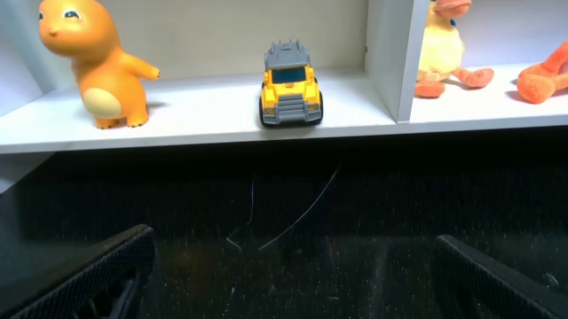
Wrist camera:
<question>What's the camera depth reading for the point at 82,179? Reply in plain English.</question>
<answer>About 42.7cm.</answer>
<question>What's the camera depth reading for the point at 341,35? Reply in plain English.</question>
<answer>About 41.7cm.</answer>
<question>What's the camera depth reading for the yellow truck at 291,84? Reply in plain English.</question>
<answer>About 27.1cm.</answer>
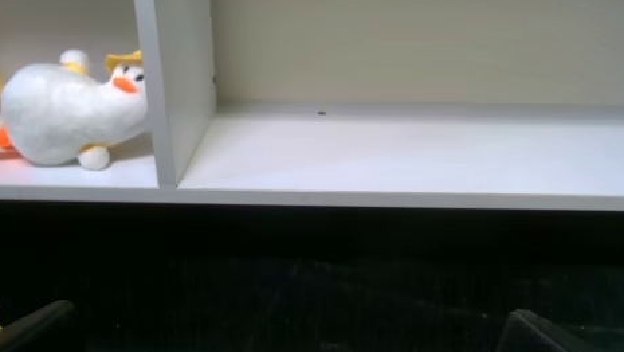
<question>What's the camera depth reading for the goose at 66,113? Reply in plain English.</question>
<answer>About 30.9cm.</answer>
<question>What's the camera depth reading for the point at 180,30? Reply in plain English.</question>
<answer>About 32.4cm.</answer>
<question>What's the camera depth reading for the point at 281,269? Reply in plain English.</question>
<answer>About 37.6cm.</answer>
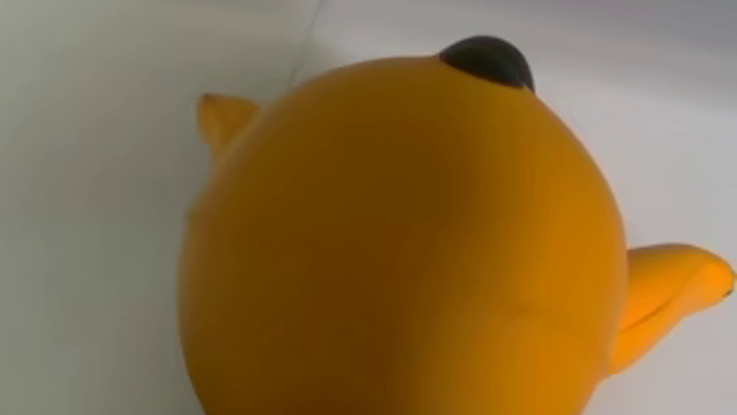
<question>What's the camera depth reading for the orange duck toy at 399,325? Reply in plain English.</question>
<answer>About 7.0cm.</answer>
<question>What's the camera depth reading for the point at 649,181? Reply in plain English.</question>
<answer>About 20.6cm.</answer>
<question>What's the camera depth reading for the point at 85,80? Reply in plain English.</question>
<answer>About 23.0cm.</answer>
